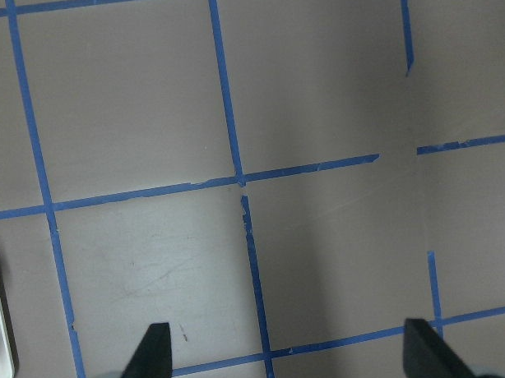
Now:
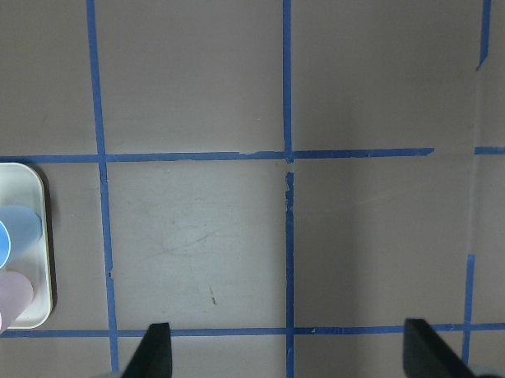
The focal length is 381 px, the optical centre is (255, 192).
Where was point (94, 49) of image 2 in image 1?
[28, 99]
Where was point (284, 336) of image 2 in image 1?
[262, 362]
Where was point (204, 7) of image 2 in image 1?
[136, 45]
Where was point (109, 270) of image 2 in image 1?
[71, 323]
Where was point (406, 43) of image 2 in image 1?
[337, 58]
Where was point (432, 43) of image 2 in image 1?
[361, 56]
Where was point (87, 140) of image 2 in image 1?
[31, 191]
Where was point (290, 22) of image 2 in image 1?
[223, 50]
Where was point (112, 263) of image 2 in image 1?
[73, 315]
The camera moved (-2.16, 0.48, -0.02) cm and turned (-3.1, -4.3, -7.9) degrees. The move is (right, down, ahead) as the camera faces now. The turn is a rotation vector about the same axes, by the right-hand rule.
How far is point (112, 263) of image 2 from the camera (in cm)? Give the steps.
Match in image 1: (73, 315)
Lens distortion: small
With the camera's turn undone = (73, 315) rotated by (3.1, 4.3, 7.9) degrees = (96, 266)
Disparity in x = 96 - 112 = -16 px
Pixels from centre = 96 - 255 = -159 px
Depth = (focal length * move right - pixels from centre * move ahead) / disparity = (381 * (-2.16) - (-159) * (-0.02)) / (-16) = (-822.96 - 3.18) / (-16) = -826.14 / (-16) = 51.6 cm
